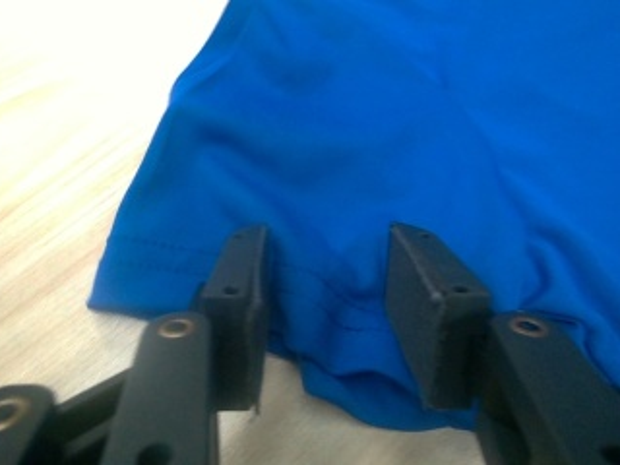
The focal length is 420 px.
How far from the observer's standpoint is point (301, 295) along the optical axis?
0.097 metres

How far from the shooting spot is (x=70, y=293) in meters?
0.112

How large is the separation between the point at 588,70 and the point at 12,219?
0.185m

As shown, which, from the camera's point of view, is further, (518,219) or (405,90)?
(405,90)

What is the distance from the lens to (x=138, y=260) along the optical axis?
0.098m

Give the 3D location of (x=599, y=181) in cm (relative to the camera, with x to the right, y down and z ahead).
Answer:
(7.7, -1.4, 11.5)

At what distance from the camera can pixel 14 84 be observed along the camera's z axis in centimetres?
14.2

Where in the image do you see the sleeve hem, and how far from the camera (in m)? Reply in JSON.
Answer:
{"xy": [169, 252], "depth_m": 0.100}

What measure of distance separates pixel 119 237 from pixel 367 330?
6.3 centimetres

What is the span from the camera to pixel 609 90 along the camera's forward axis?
0.133 metres

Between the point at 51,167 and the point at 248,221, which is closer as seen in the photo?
the point at 248,221

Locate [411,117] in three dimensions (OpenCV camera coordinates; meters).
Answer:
(0.030, -0.034, 0.125)

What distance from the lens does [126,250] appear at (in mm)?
99

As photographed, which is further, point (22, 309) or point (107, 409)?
point (22, 309)

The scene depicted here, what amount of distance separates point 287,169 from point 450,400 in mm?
69

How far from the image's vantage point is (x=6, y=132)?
0.134 m

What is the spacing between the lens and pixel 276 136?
4.70 inches
